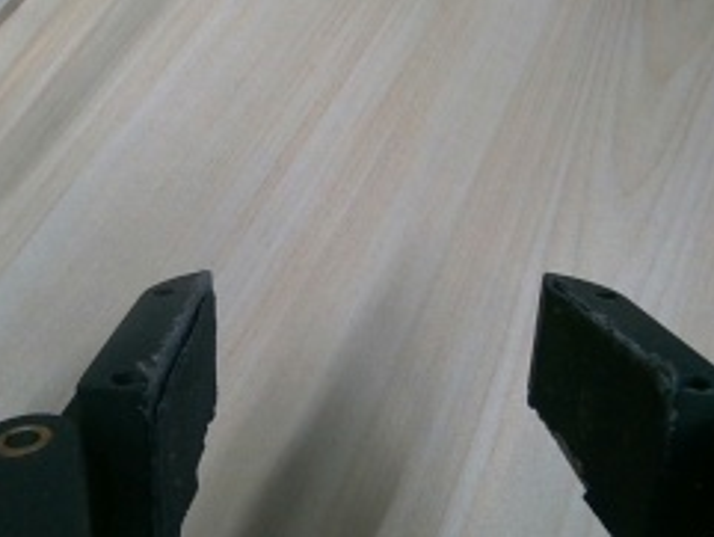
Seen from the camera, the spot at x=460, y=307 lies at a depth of 15.3 cm.
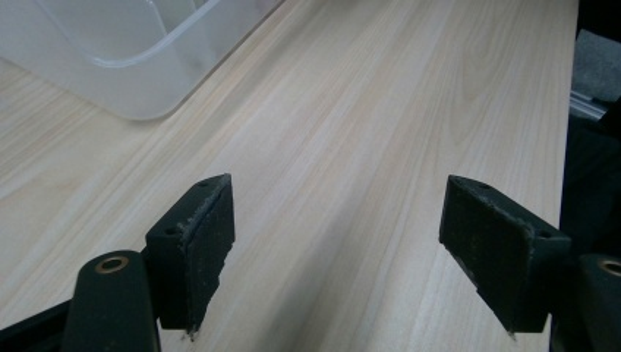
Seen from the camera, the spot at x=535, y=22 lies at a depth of 27.8 cm.
